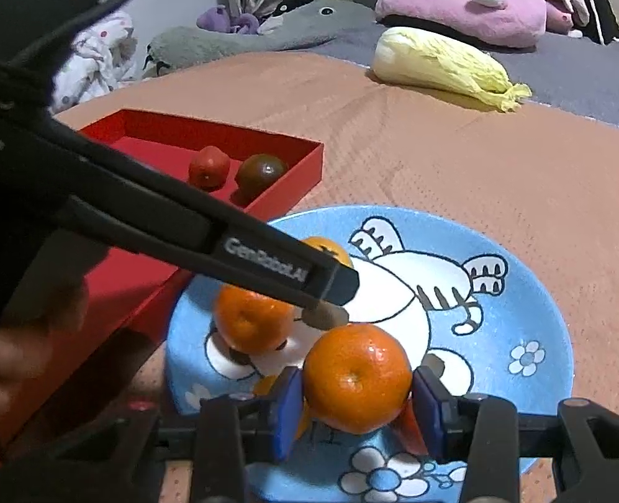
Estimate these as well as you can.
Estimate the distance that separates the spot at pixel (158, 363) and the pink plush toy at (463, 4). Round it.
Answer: 86 centimetres
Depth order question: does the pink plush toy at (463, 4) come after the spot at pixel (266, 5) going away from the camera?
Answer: no
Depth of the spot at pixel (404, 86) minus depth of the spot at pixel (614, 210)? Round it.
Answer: 23 centimetres
